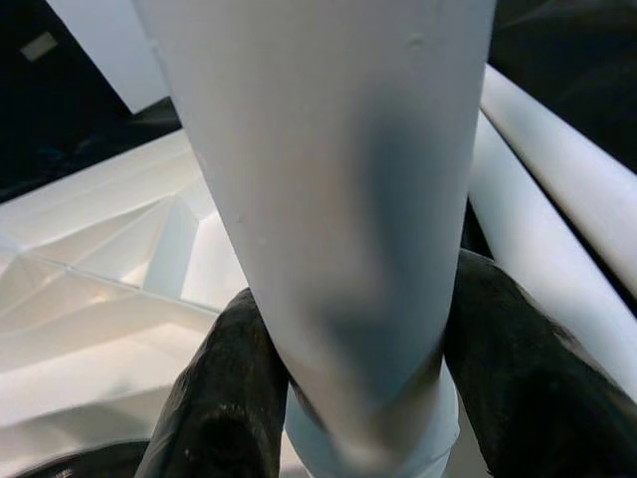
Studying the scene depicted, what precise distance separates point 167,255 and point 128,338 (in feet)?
0.22

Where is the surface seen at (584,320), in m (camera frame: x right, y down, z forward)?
(0.099, 0.032, 0.150)

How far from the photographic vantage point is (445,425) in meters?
0.09

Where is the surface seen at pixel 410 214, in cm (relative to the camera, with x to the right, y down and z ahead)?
(1.2, -0.2, 5.2)

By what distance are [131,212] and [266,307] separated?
1.047ft

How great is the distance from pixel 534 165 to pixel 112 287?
0.27 meters

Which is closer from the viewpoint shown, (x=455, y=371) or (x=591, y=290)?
(x=455, y=371)

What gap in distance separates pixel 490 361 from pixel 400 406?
20 millimetres

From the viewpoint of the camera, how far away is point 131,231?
31.1cm

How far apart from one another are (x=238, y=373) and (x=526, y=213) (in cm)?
18.1

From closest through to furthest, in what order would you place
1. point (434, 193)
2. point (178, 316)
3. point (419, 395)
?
point (434, 193)
point (419, 395)
point (178, 316)

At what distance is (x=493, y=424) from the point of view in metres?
0.06

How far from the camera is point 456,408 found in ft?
0.29

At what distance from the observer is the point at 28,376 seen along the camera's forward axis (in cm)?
24.4

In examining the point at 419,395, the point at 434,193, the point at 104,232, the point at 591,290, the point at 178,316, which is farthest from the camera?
the point at 104,232

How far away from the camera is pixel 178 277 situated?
0.27 metres

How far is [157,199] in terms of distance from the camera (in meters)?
0.36

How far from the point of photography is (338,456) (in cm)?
8.4

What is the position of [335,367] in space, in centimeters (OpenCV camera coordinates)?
(0.3, 2.2, 6.5)

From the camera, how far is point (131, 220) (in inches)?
13.26

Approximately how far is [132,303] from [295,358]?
209 millimetres

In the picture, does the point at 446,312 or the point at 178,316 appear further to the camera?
the point at 178,316

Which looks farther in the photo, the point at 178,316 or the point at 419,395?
the point at 178,316
